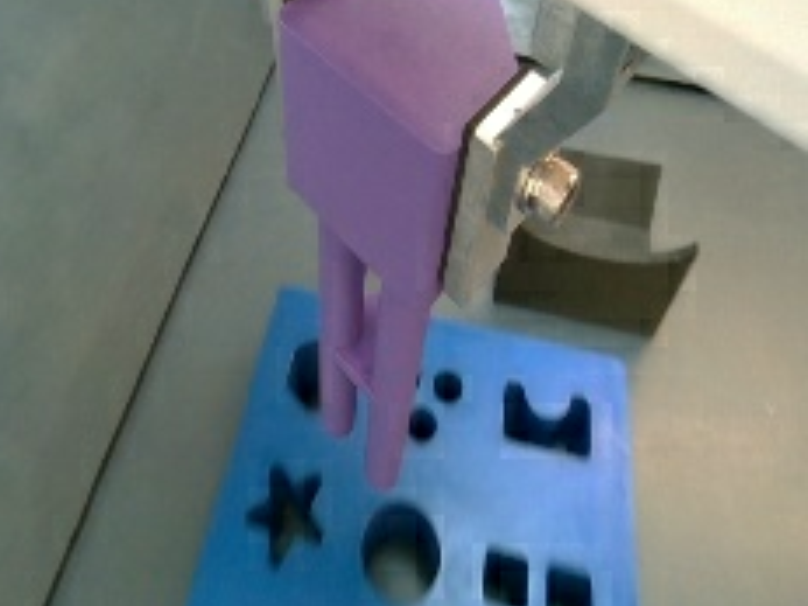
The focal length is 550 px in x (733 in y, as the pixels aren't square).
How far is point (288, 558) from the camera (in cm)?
29.7
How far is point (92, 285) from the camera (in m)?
0.387
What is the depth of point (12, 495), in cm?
32.8
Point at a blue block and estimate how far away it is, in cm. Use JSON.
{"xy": [512, 502], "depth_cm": 30.4}
